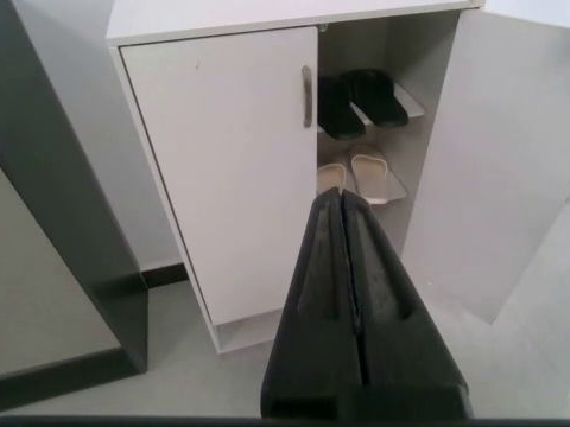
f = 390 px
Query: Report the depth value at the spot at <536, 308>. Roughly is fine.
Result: approx. 101 cm
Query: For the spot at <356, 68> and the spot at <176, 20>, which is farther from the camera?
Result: the spot at <356, 68>
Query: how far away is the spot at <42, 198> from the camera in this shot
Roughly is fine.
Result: approx. 60 cm
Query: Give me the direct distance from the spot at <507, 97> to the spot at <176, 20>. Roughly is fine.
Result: approx. 48 cm
